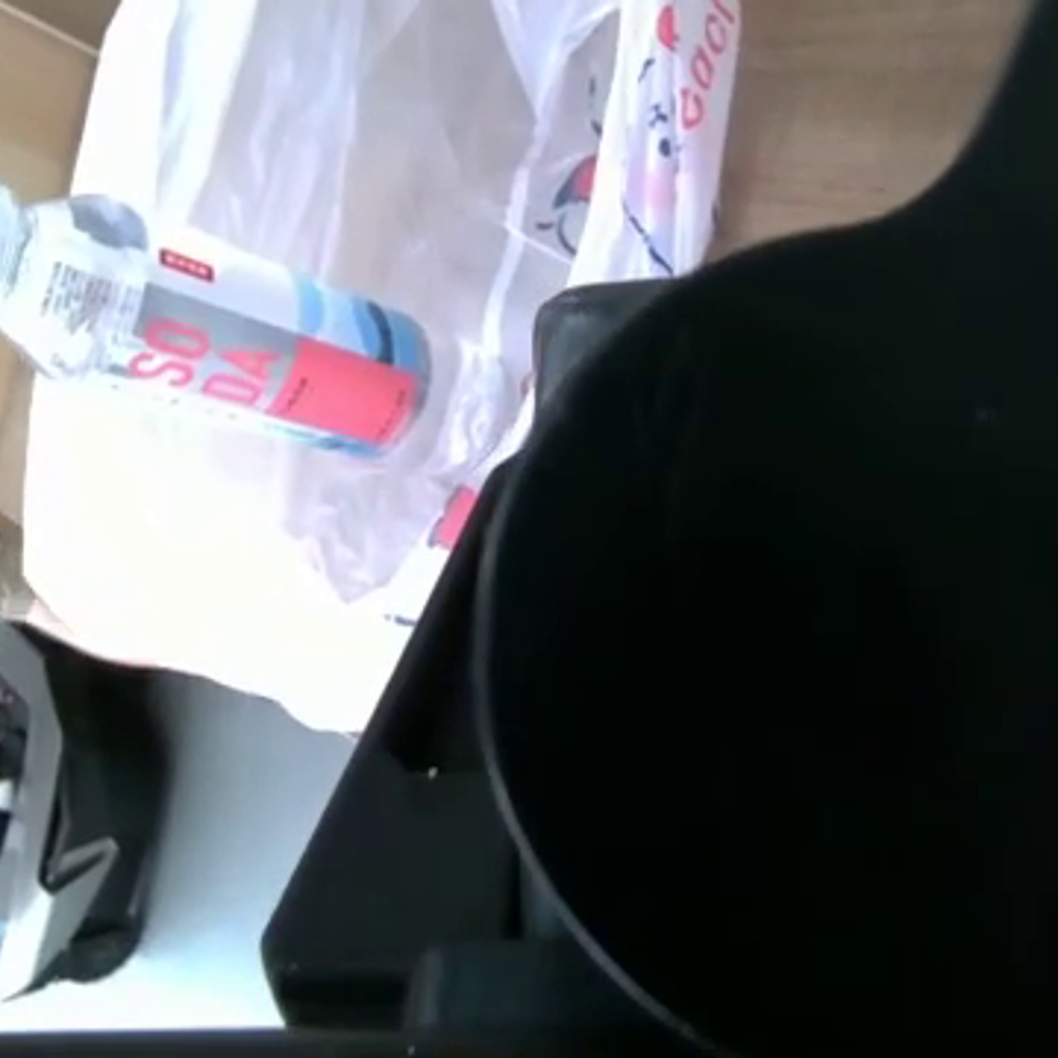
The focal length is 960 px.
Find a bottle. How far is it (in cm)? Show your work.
Location: (151, 310)
Opposite edges: (167, 398), (209, 239)
Size in the image = √((209 - 167)² + (398 - 239)²) = 164 px
Actual size ≈ 5.0 cm
Distance = focal length · actual size / size in the image = 960 · 5.0 / 164 = 29.3 cm
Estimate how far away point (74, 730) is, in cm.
164.3
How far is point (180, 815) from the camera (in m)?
1.626
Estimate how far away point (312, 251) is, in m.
0.430
